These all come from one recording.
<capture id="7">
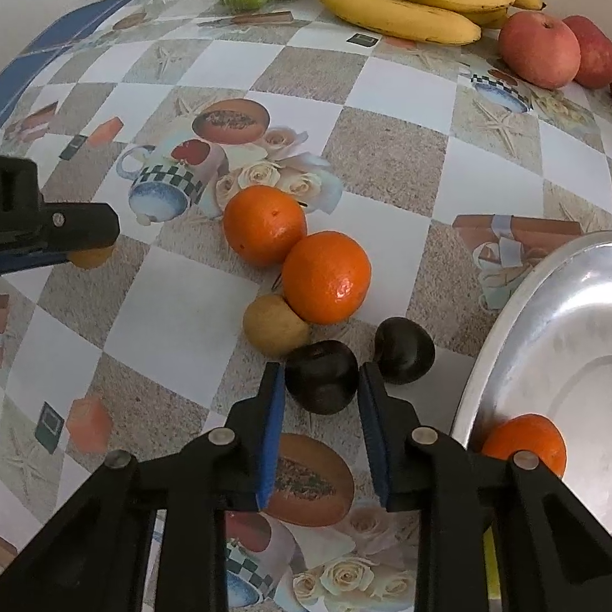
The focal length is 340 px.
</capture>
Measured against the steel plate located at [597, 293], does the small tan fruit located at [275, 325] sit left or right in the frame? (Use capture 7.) Left.
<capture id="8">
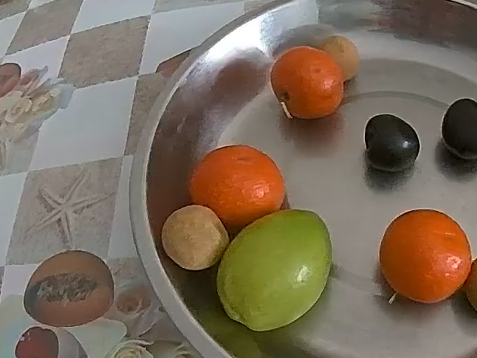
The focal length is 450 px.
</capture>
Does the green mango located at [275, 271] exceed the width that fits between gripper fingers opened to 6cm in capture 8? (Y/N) N.
